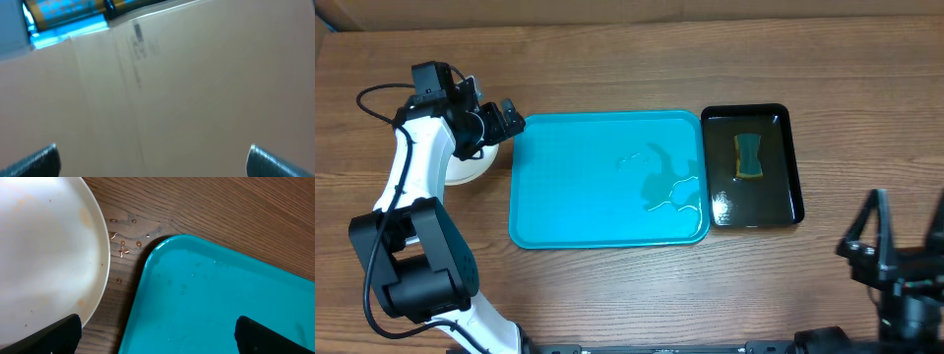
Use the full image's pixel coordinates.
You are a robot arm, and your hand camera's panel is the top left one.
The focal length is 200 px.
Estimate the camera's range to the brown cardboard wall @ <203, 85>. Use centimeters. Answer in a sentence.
The brown cardboard wall @ <203, 85> is at a depth of 67.3 cm.
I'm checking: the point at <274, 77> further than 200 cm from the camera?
No
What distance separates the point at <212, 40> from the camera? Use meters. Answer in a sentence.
Relative to the camera, the point at <212, 40> sits at a depth of 0.669 m.
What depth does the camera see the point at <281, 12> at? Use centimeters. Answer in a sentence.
In this image, the depth of the point at <281, 12> is roughly 64.7 cm.
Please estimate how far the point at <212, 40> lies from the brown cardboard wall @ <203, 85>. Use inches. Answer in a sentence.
Measured point to point, the point at <212, 40> and the brown cardboard wall @ <203, 85> are 6.2 in apart.
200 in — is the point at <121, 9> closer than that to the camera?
Yes
